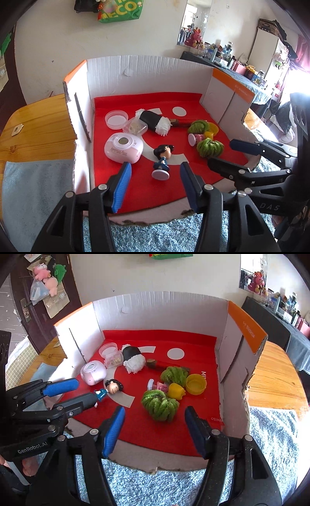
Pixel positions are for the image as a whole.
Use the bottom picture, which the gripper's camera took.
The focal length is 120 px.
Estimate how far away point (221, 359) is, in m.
0.188
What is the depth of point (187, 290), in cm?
83.6
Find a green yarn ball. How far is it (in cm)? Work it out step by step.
Position in the image: (160, 405)
Endpoints: (143, 395), (174, 416)
Apparent size = sqrt((174 - 143)^2 + (416 - 395)^2) = 37 px
Actual size: about 4.3 cm
Depth = focal length * actual size / apparent size = 120 * 4.3 / 37 = 13.9 cm
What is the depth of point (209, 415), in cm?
13.6
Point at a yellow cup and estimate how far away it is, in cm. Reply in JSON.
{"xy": [195, 384], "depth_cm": 16.1}
